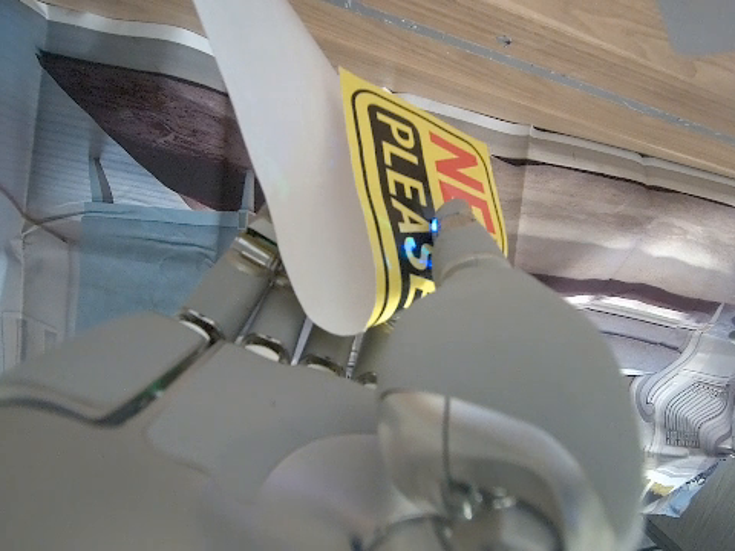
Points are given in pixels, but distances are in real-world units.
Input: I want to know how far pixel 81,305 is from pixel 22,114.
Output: 24.1 centimeters
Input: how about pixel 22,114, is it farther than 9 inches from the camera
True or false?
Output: true
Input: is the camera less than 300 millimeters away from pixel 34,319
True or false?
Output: false
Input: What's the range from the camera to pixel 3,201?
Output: 42.8 centimeters
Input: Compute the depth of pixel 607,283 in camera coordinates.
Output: 62.7 centimeters
